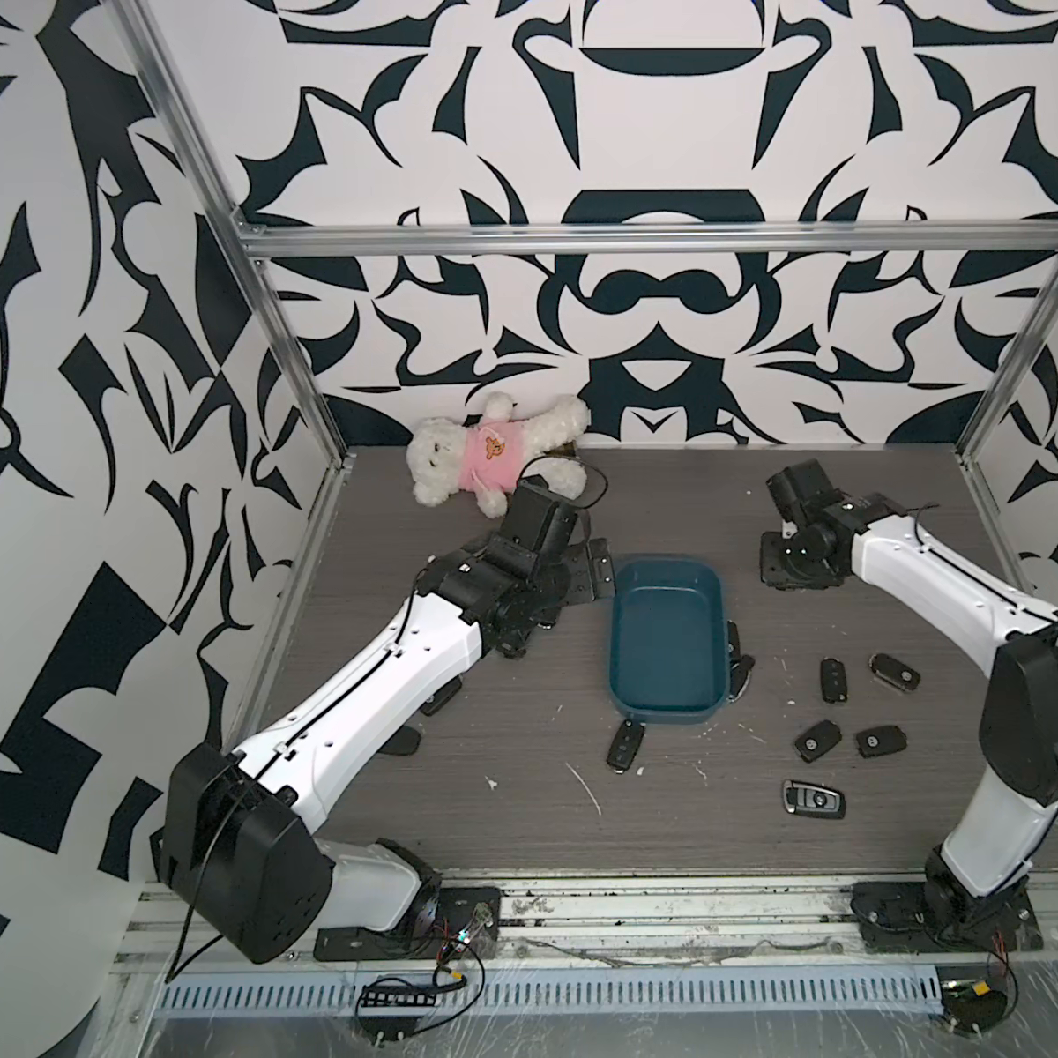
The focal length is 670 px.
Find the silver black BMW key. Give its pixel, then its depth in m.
(800, 797), 0.830 m
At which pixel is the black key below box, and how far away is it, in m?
(629, 736), 0.879 m
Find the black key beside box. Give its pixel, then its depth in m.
(741, 664), 0.950 m
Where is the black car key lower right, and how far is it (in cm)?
(869, 741), 87.4 cm
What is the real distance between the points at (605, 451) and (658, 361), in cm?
21.2
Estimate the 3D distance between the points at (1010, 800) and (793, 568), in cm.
32.2
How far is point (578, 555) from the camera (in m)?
0.718
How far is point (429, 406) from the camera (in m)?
1.187
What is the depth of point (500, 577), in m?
0.573
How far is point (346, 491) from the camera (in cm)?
119.0
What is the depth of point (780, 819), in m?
0.829
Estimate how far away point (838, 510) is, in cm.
66.6
